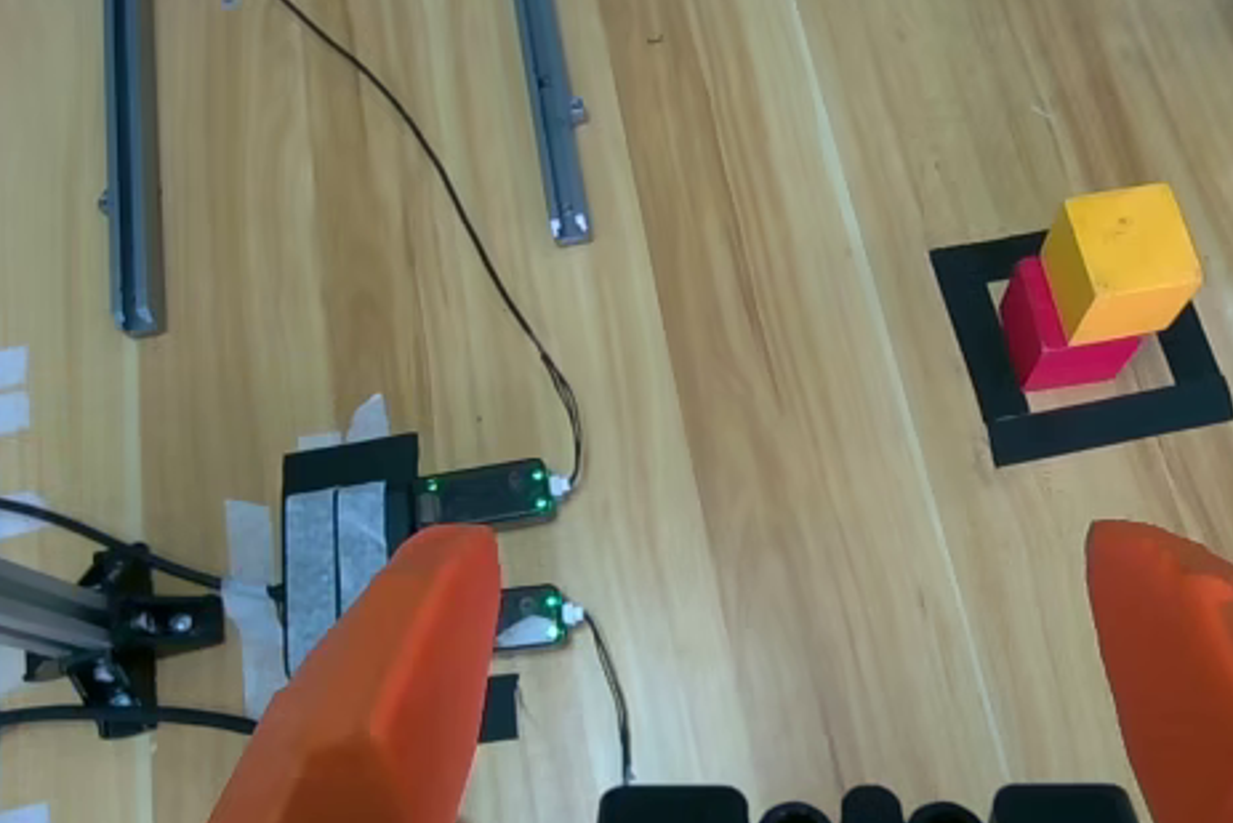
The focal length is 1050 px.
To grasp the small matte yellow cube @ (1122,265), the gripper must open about 4.9 cm.
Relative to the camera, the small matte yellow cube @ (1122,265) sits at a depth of 35.5 cm.
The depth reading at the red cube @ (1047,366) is 40.7 cm.
